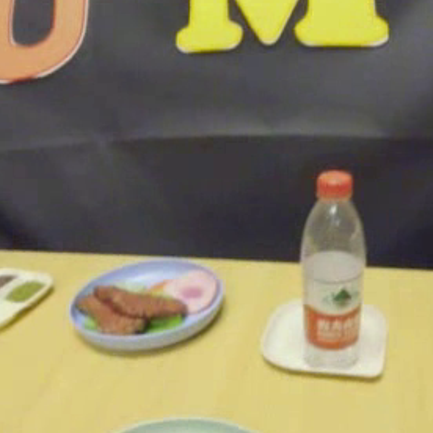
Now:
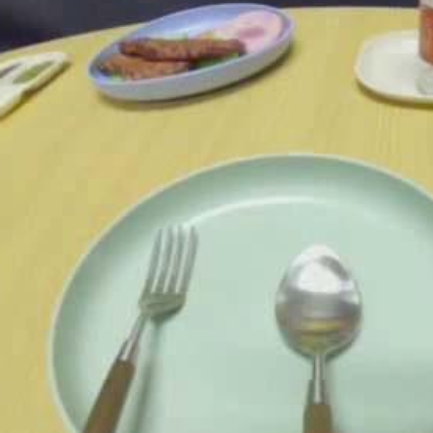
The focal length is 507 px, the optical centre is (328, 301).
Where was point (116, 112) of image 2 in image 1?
[89, 352]
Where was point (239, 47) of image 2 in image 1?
[182, 309]
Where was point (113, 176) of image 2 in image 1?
[87, 410]
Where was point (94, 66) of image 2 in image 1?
[74, 305]
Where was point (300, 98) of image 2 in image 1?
[219, 363]
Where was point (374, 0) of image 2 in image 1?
[299, 249]
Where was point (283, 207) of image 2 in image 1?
out of view
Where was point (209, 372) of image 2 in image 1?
out of view
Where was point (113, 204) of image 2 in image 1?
[86, 432]
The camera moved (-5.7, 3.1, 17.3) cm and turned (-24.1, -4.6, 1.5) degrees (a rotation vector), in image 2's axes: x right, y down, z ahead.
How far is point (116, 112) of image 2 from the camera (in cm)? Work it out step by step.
Match in image 1: (89, 352)
Lens distortion: too large to triangulate
Estimated depth ~ 39.2 cm
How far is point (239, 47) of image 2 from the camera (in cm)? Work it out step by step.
Match in image 1: (182, 309)
Lens distortion: too large to triangulate
Estimated depth ~ 41.2 cm
